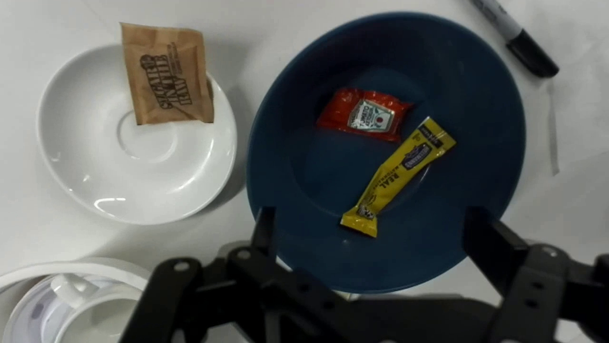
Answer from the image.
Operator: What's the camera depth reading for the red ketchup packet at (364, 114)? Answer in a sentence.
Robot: It's roughly 0.256 meters from the lens.
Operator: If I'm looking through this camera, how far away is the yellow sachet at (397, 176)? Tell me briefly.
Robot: Depth: 0.274 meters.
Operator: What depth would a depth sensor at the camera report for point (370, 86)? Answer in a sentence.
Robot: Its depth is about 0.258 meters.
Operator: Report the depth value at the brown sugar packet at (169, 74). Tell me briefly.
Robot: 0.215 meters, roughly.
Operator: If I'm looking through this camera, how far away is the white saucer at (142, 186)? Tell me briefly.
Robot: 0.248 meters, roughly.
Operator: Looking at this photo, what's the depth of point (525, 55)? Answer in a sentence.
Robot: Its depth is about 0.268 meters.
